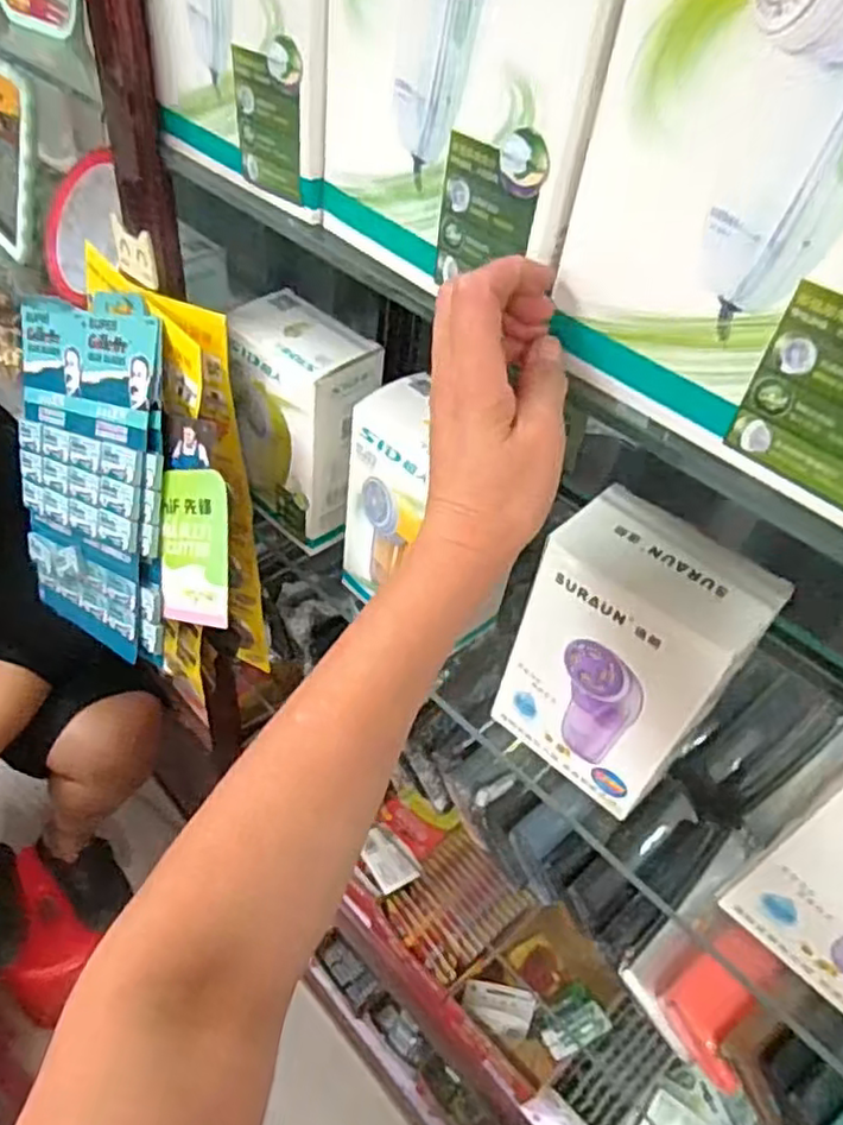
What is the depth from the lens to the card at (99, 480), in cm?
68.8
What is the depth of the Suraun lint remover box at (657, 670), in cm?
50.7
